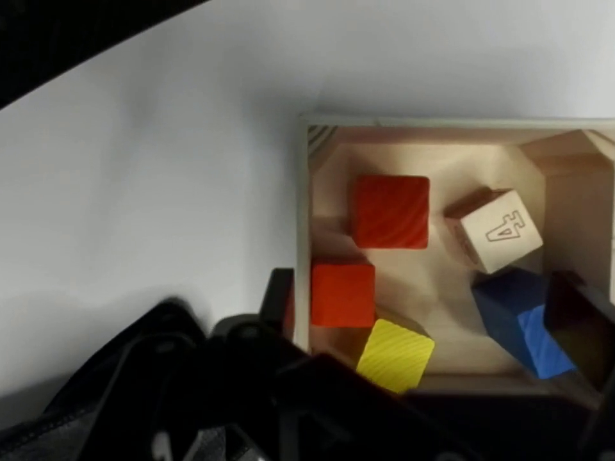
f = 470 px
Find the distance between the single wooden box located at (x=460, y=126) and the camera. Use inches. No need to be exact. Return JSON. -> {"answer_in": 7}
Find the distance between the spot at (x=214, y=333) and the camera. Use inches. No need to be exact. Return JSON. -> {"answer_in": 5}
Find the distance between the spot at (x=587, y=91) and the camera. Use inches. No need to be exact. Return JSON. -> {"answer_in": 10}
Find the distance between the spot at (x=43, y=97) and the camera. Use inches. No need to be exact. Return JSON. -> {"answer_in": 10}
